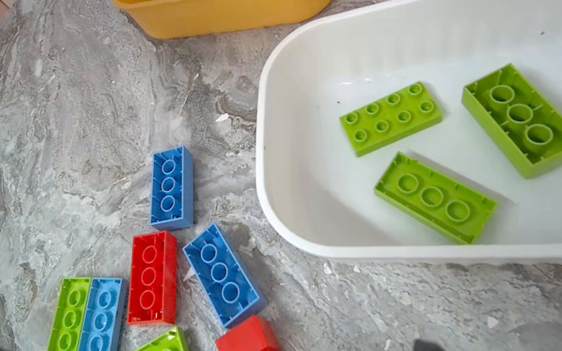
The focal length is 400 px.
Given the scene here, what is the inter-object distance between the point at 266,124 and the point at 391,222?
10.7 cm

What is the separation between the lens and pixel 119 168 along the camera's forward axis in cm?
37.9

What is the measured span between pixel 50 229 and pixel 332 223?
276 millimetres

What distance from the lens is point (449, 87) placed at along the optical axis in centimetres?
32.1

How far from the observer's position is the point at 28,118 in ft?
1.47

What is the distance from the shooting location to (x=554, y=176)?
283 millimetres

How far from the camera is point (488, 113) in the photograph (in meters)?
0.28

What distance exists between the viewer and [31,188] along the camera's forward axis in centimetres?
40.3

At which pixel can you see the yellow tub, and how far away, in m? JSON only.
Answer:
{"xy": [280, 5], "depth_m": 0.355}

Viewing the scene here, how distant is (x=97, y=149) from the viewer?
0.40 meters

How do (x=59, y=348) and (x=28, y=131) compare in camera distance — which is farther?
(x=28, y=131)

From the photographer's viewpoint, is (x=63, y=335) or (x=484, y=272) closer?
(x=484, y=272)

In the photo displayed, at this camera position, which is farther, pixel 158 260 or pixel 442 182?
pixel 158 260

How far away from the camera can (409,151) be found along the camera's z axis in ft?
1.02

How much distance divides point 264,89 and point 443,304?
170mm

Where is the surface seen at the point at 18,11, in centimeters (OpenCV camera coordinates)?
(-41.6, -24.4, 55.6)

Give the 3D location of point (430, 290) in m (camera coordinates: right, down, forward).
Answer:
(0.089, 0.066, 0.278)

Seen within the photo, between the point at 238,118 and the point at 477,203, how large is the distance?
19.3cm
